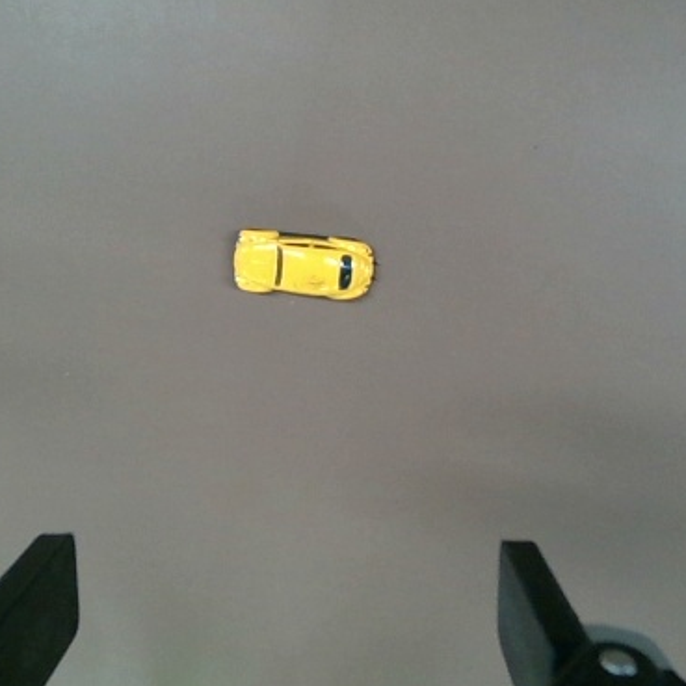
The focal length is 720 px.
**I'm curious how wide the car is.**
About 4.5 cm.

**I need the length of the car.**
About 10.9 cm.

